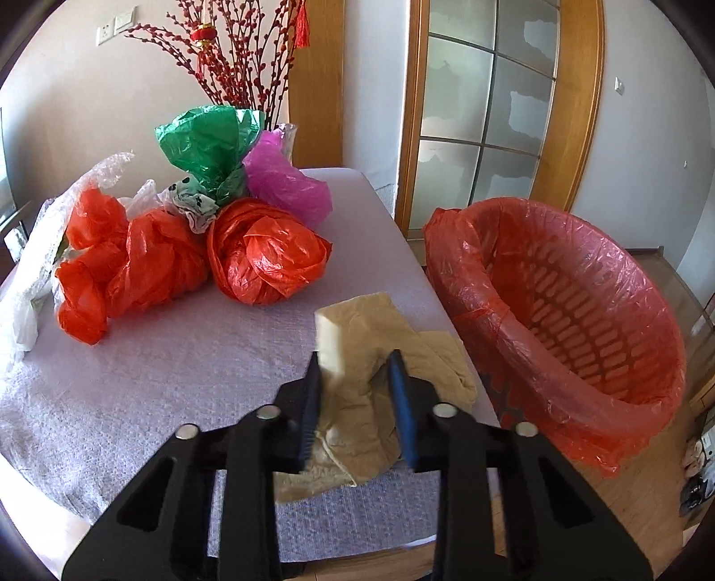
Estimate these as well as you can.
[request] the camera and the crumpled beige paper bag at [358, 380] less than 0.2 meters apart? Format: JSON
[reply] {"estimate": true}
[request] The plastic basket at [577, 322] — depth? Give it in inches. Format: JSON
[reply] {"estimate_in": 11.7}
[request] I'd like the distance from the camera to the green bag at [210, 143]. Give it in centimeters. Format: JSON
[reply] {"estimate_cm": 12.9}
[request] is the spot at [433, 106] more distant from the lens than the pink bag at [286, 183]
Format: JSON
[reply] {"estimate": true}
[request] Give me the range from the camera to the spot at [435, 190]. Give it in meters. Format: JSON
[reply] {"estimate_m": 1.289}
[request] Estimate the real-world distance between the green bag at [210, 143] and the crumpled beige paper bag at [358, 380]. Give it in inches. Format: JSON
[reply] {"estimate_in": 5.9}
